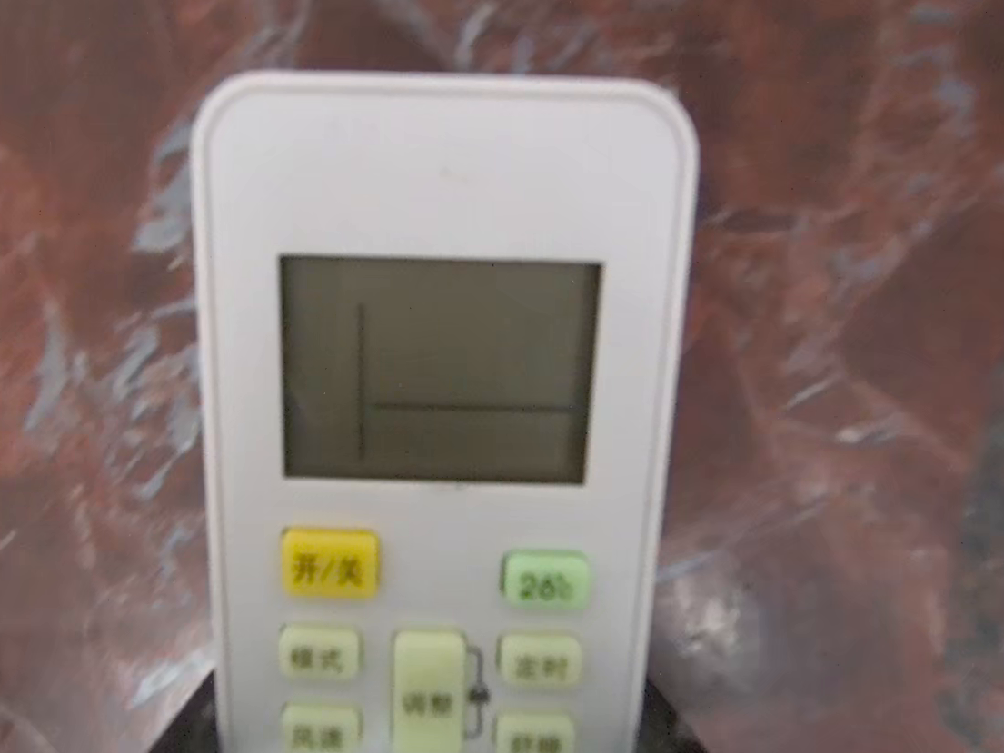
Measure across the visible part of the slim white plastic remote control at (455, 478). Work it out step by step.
Real span ≈ 5.3 cm
Opposite edges: (206, 478), (664, 478)
Span in pixels = 664 − 206 = 458 px
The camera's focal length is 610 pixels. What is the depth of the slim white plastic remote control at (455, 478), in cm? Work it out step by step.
Distance = focal length × real span / span in pixels = 610 × 5.3 / 458 = 7.1 cm
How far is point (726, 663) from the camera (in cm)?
9.5
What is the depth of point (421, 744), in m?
0.077
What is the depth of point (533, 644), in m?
0.074
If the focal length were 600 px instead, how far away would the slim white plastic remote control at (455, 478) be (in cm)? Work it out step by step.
Distance = focal length × real span / span in pixels = 600 × 5.3 / 458 = 6.9 cm
